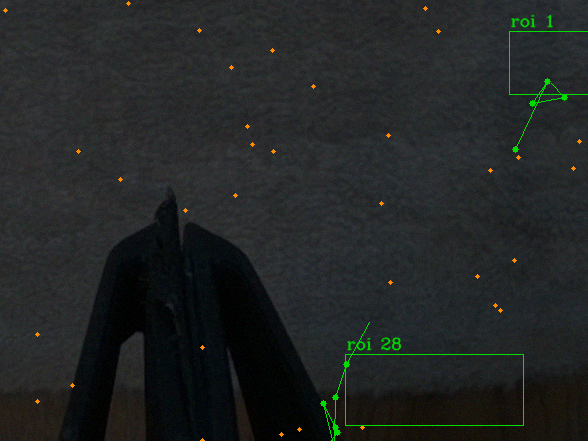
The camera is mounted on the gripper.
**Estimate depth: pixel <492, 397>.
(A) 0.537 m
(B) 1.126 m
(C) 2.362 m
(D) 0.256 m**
(A) 0.537 m

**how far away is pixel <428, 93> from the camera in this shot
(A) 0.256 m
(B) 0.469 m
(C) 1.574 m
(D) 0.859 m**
(B) 0.469 m

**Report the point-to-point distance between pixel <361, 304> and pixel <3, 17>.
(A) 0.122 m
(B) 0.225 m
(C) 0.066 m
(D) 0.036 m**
(B) 0.225 m

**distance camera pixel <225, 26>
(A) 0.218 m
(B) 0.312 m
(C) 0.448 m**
(C) 0.448 m

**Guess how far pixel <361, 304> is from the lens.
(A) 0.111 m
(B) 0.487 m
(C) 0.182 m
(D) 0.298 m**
(B) 0.487 m

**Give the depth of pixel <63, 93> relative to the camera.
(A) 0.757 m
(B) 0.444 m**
(B) 0.444 m

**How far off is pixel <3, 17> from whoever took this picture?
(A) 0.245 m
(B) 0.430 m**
(B) 0.430 m

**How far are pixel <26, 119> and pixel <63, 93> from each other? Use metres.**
0.022 m

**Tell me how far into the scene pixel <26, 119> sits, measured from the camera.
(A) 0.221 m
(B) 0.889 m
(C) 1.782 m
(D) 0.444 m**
(D) 0.444 m

